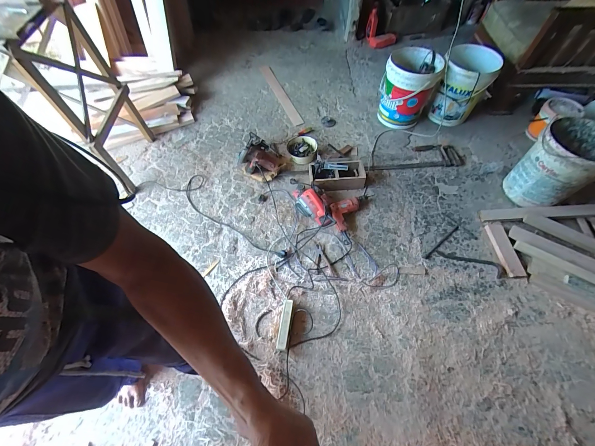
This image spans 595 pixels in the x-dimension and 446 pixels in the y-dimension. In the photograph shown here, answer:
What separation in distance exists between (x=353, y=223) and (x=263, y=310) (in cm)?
62.3

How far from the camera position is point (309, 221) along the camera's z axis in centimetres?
141.6

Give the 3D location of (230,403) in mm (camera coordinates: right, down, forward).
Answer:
(-81, 219, 325)

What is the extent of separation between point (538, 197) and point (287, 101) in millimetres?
1537

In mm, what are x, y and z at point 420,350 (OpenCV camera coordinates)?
(500, 519, 1094)

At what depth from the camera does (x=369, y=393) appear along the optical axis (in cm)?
102.6

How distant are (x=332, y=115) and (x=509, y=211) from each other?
120.4cm

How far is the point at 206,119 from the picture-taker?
5.812 feet

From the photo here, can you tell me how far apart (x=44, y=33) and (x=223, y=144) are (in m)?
0.92

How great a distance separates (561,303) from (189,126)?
2176 mm

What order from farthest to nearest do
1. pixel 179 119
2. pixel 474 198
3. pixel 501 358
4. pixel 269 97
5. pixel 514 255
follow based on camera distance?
pixel 269 97 → pixel 179 119 → pixel 474 198 → pixel 514 255 → pixel 501 358

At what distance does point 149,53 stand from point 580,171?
96.46 inches

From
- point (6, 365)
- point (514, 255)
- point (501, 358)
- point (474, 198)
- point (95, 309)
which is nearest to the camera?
point (6, 365)

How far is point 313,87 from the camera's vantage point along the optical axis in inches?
79.49

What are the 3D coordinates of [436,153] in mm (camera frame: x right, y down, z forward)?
(865, -431, 1675)

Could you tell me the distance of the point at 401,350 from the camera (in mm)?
1093

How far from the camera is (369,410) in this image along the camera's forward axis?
1.00m

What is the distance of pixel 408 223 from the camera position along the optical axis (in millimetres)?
1404

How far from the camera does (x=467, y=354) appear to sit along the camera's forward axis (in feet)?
3.55

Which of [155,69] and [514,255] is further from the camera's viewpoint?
[155,69]

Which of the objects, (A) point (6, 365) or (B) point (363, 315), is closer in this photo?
(A) point (6, 365)

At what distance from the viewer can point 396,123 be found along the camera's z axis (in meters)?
1.78

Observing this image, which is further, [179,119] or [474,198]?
[179,119]
